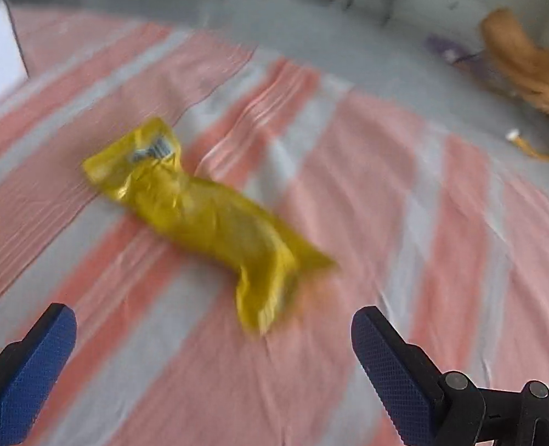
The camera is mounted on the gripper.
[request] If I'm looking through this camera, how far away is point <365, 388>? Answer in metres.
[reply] Looks like 0.162 metres.
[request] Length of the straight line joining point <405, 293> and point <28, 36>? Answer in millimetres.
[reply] About 536 millimetres, straight-line.
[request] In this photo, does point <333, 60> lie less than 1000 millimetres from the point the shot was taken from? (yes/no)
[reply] No.
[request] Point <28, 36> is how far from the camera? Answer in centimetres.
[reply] It's about 32.9 centimetres away.
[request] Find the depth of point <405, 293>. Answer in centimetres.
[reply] Roughly 19.8 centimetres from the viewpoint.
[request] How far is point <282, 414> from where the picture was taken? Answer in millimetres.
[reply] Its depth is about 148 millimetres.
